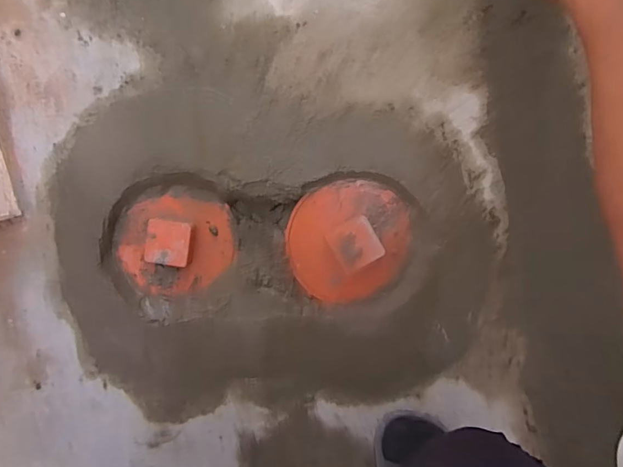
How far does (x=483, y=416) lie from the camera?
1.976ft

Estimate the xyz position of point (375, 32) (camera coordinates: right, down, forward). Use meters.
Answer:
(0.077, -0.244, 0.536)

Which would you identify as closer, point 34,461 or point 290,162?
point 290,162

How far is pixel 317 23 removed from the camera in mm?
536

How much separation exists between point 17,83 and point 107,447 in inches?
19.98

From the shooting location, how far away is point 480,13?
532mm

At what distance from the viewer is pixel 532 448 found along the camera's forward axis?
1.996 ft

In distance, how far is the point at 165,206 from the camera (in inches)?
22.96

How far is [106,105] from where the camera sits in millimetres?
544

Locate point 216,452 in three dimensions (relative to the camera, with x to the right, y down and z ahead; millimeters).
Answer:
(-132, 302, 603)

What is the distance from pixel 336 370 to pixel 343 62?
1.304 ft

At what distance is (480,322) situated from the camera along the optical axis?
1.918 feet

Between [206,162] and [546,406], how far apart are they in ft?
1.810

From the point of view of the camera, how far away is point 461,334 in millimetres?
586

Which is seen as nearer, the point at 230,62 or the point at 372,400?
the point at 230,62

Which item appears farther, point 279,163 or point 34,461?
point 34,461

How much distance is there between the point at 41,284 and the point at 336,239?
1.319ft

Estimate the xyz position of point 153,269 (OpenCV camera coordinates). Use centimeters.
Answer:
(-21.6, 4.9, 59.0)

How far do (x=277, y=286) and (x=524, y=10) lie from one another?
0.447 m

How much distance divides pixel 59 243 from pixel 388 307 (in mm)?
446

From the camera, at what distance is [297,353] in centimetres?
58.9
